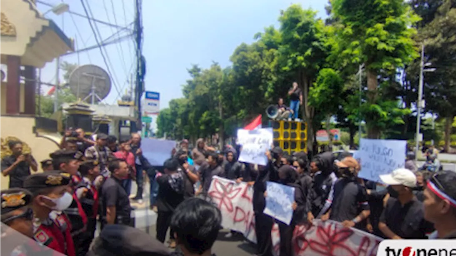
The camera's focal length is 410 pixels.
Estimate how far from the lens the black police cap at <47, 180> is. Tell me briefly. Estimated at 2.31 m.
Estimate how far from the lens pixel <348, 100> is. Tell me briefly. Estimated at 2.52 m.
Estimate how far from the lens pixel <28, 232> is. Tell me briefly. Estimated at 2.11 m.
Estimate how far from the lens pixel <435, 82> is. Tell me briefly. Estimated at 2.50 m.
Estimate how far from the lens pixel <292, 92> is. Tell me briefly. Estimated at 2.65 m.
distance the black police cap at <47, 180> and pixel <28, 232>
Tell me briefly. Somewhere around 0.33 m.
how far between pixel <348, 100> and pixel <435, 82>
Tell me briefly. It's about 0.55 m.
